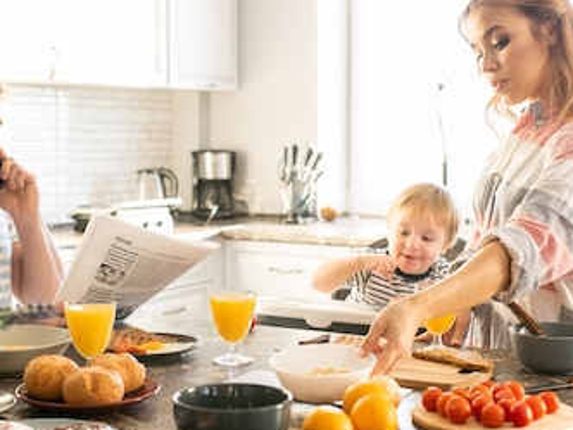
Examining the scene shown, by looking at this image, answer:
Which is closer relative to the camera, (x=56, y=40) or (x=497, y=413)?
(x=497, y=413)

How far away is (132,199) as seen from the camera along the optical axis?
521cm

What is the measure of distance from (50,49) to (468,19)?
217 centimetres

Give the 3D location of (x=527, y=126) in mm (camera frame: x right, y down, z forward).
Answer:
(530, -194, 2430)

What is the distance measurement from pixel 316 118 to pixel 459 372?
3.28m

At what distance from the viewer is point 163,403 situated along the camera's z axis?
68.3 inches

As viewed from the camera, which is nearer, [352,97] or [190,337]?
[190,337]

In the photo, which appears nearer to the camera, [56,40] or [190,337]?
[190,337]

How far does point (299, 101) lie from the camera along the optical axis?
517 centimetres

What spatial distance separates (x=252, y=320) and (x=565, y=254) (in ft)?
2.13

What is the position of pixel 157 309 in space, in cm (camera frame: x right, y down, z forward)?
(-52, 38, 434)

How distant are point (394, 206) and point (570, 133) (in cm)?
98

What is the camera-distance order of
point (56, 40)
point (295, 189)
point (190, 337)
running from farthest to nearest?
point (295, 189), point (56, 40), point (190, 337)

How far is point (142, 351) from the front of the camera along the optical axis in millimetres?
2049

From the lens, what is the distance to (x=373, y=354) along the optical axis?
188 cm

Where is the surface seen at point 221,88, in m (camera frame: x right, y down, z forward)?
(-0.31, -0.60, 5.21)

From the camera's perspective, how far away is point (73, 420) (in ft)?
5.16

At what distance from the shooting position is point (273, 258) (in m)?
4.63

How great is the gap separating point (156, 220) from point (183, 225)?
1.57 feet

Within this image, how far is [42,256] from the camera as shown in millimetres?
2839

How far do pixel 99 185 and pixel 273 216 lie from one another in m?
0.86

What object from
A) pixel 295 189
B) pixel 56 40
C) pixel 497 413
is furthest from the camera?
pixel 295 189

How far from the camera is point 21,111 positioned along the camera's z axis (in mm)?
4583
